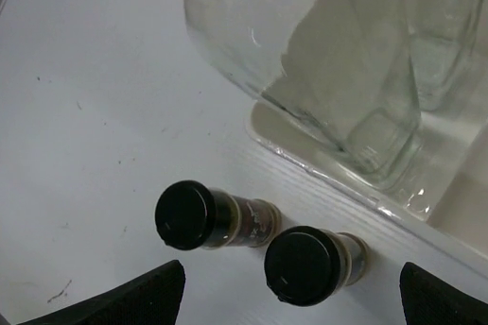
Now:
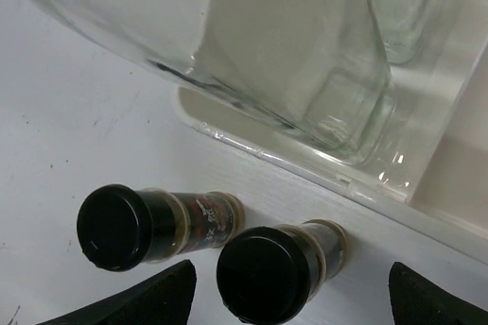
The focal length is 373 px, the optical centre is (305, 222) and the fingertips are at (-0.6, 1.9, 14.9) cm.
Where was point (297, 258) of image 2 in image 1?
[332, 253]
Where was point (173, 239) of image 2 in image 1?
[227, 232]
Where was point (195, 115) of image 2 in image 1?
[260, 132]
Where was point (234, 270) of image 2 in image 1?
[279, 257]
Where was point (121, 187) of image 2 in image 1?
[196, 183]
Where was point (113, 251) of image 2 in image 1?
[183, 233]
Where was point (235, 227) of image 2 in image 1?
[273, 230]
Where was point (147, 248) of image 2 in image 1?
[208, 235]
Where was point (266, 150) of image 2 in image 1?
[315, 168]
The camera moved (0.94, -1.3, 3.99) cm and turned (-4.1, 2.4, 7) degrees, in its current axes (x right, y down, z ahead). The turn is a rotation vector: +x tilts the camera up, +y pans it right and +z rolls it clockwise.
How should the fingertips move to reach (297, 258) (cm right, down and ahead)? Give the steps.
In image 1: (332, 253)
Lens distortion: small
Corrected for the turn = (332, 253) rotated by (4.1, -2.4, -7) degrees = (318, 224)
Disparity in y = 224 − 258 = -34 px
Pixels from centre = 224 − 222 = 2 px
Depth = (focal length × move down − pixels from centre × move ahead) / disparity = (373 × (-1.3) − 2 × 3.99) / (-34) = (-484.9 − 7.98) / (-34) = -492.88 / (-34) = 14.5 cm
Right of the camera = (x − centre x) × depth / focal length = (297 − 305) × 14.5 / 373 = -0.3 cm
Down from the camera = (y − centre y) × depth / focal length = (258 − 222) × 14.5 / 373 = 1.4 cm
Offset = (right, down, depth) − fingertips = (-0.3, 1.4, 14.5) − (-0.6, 1.9, 14.9) = (0.3, -0.5, -0.4) cm
Between the fingers? yes
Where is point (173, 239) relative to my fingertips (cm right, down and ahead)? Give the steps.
In image 1: (227, 232)
Lens distortion: small
Corrected for the turn = (227, 232) rotated by (4.1, -2.4, -7) degrees = (211, 216)
Disparity in x = 211 − 173 = 38 px
Pixels from centre = 211 − 305 = -94 px
Depth = (focal length × move right − pixels from centre × move ahead) / disparity = (373 × 0.94 − (-94) × 3.99) / 38 = (350.62 − (-375.06)) / 38 = 725.68 / 38 = 19.1 cm
Right of the camera = (x − centre x) × depth / focal length = (173 − 305) × 19.1 / 373 = -6.8 cm
Down from the camera = (y − centre y) × depth / focal length = (239 − 222) × 19.1 / 373 = 0.9 cm
Offset = (right, down, depth) − fingertips = (-6.8, 0.9, 19.1) − (-0.6, 1.9, 14.9) = (-6.2, -1.0, 4.2) cm
Between the fingers? no
